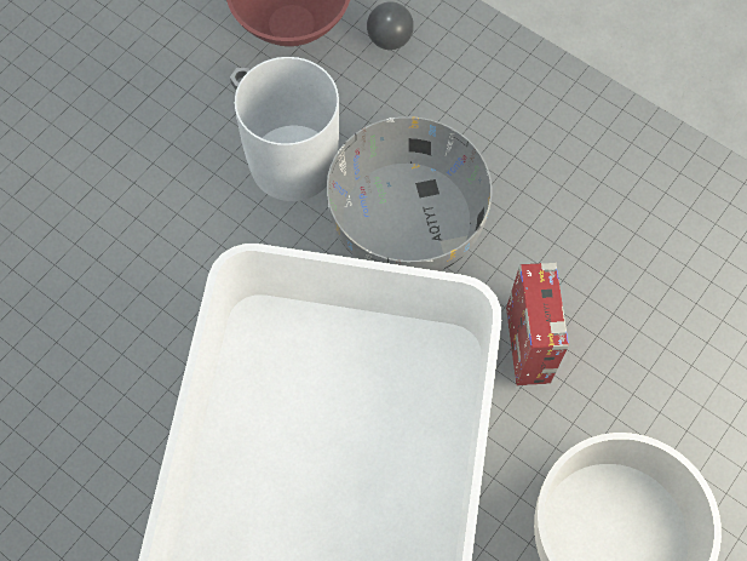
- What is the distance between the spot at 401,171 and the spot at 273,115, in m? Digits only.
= 0.122
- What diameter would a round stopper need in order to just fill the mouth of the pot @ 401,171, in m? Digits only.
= 0.132
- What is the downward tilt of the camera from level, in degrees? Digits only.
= 66
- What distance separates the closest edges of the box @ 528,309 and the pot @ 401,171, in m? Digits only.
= 0.048
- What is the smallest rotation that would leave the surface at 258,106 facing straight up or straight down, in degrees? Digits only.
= 88
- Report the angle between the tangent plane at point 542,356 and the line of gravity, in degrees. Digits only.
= 0
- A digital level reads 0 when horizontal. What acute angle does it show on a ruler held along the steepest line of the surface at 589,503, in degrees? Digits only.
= 0
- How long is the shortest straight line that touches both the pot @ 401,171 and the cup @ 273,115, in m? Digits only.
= 0.006
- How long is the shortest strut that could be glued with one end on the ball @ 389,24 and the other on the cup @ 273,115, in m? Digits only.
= 0.096
